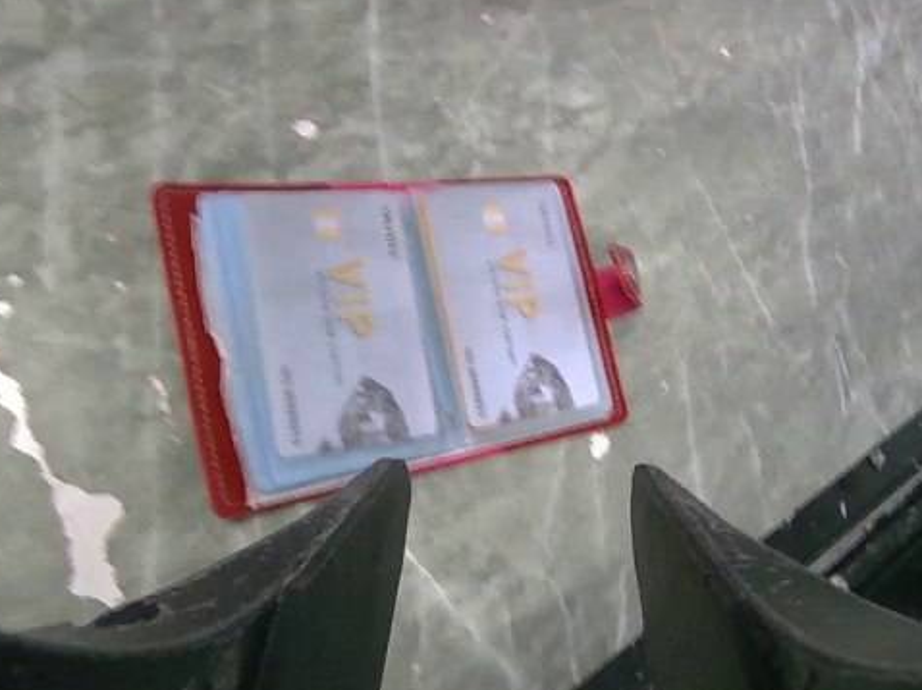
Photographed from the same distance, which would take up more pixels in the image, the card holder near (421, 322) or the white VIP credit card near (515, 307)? the card holder
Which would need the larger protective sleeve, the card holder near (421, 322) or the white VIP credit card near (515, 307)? the card holder
